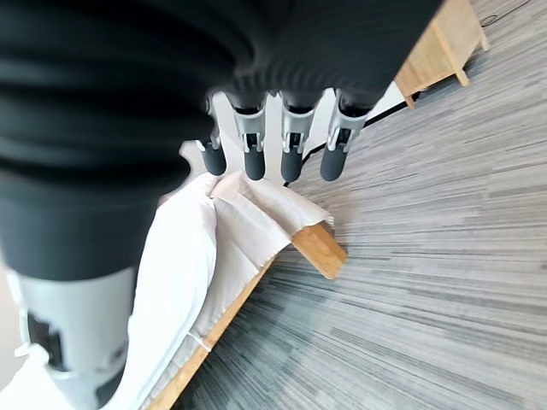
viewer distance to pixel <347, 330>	72 centimetres
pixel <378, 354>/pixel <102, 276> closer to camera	pixel <102, 276>
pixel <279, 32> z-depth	6 centimetres
